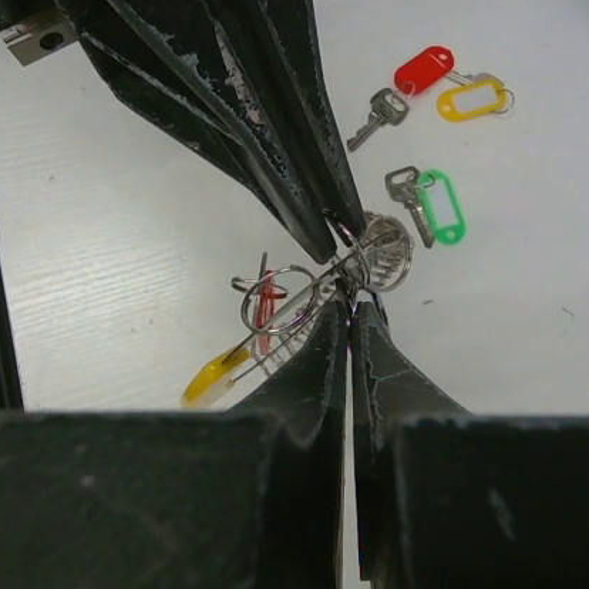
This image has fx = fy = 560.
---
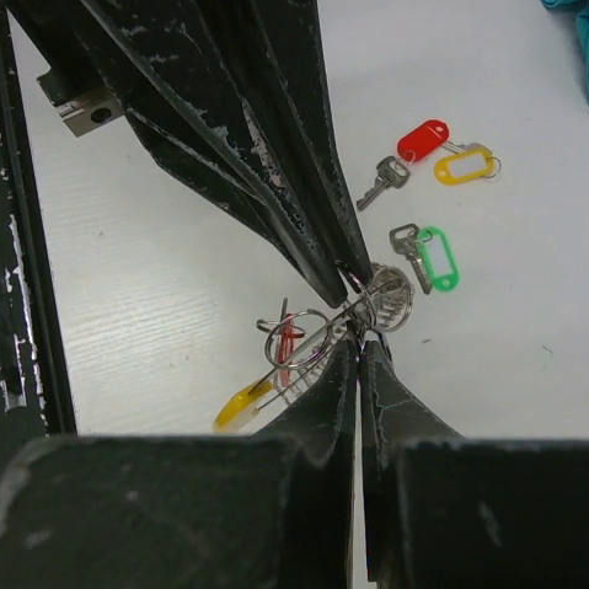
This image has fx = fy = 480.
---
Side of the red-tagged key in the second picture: right.
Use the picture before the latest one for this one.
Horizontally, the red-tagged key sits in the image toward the right.
